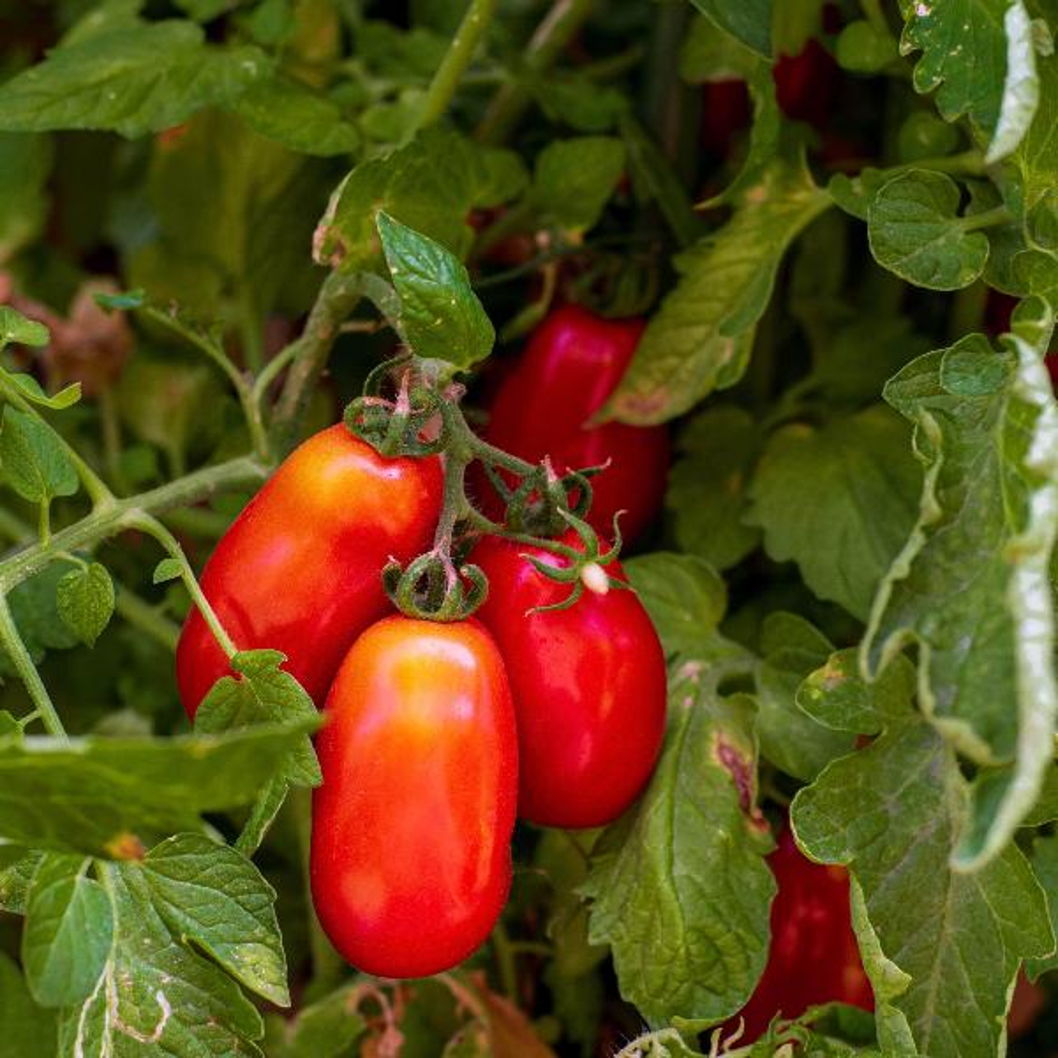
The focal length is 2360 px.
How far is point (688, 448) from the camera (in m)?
0.608
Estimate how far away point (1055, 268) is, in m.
0.466
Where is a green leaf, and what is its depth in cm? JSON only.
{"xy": [713, 877], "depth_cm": 51.0}
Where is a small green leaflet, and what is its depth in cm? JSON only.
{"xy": [716, 300], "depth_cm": 56.0}
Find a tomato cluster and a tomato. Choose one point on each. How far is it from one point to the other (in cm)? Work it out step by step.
Tomato cluster: pixel (431, 690), depth ≈ 46.1 cm
Tomato: pixel (413, 796), depth ≈ 46.0 cm
Difference in the image plane ≈ 2.1 cm
Depth difference = 46.1 - 46.0 = 0.1 cm
Distance = √(difference in the image plane² + depth difference²) = √(2.1² + 0.1²) = 2.1 cm
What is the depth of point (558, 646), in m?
0.486
